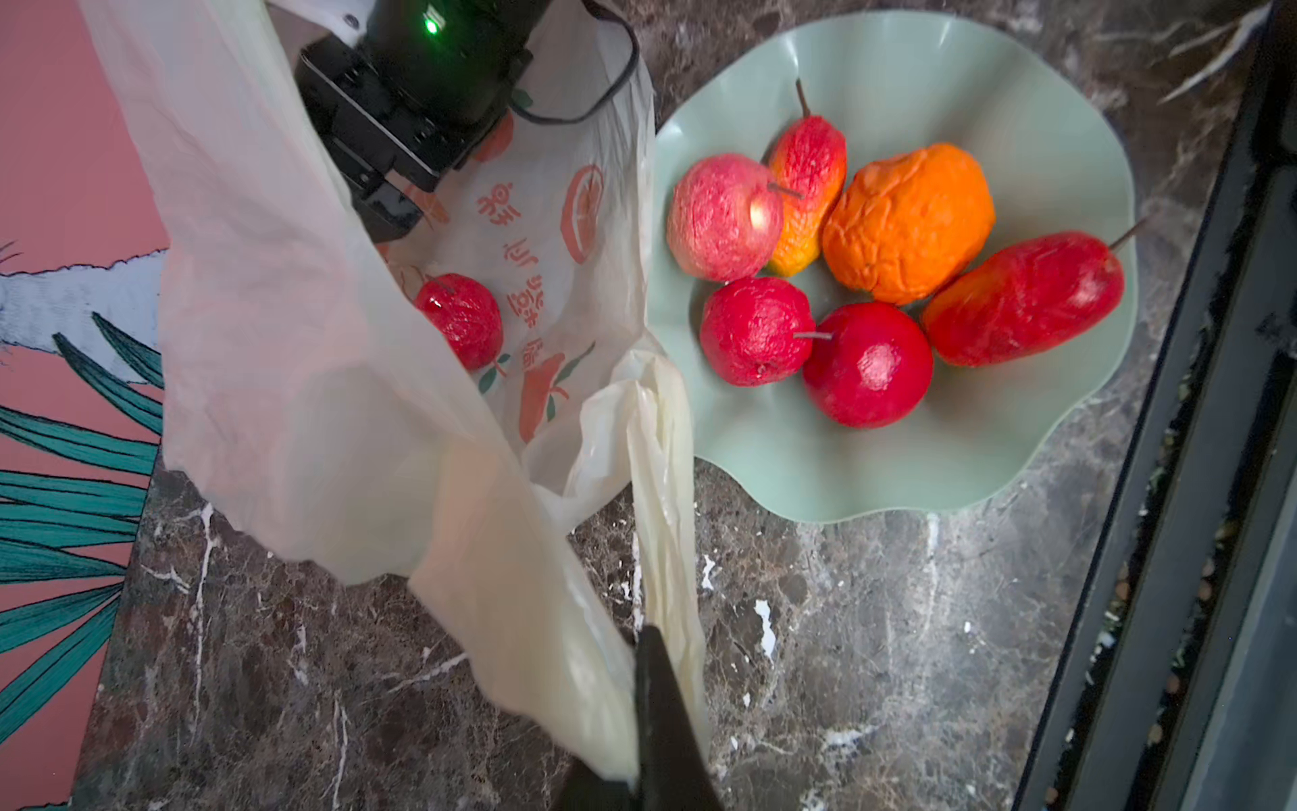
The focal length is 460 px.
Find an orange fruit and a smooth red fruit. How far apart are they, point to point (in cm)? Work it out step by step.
Orange fruit: at (912, 221), depth ~ 20.0 cm
Smooth red fruit: at (867, 373), depth ~ 21.2 cm
Offset across the image ~ 6.4 cm
Depth offset = 21.2 - 20.0 = 1.2 cm
Distance = sqrt(offset across the image**2 + depth offset**2) = sqrt(6.4**2 + 1.2**2) = 6.5 cm
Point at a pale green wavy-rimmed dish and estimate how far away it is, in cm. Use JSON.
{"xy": [916, 80], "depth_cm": 22.2}
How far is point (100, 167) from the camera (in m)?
0.383
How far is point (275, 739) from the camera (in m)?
0.375
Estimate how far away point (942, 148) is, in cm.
20.1
